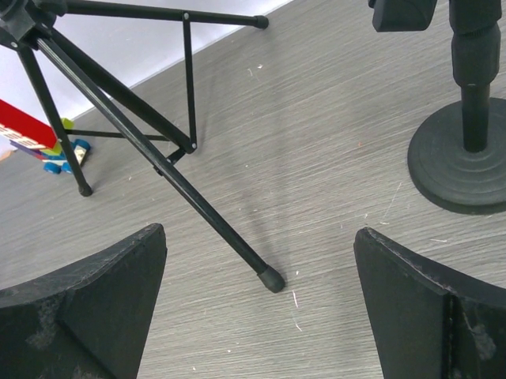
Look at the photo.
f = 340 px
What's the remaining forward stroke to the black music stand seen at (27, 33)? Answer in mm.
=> The remaining forward travel before the fingers are even with the black music stand seen at (27, 33) is 189 millimetres.
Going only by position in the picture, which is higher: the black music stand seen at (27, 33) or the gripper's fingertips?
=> The black music stand seen at (27, 33) is higher in the picture.
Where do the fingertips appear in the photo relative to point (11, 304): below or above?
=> The fingertips appear above point (11, 304) in the photo.
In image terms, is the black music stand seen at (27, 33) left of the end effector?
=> Yes
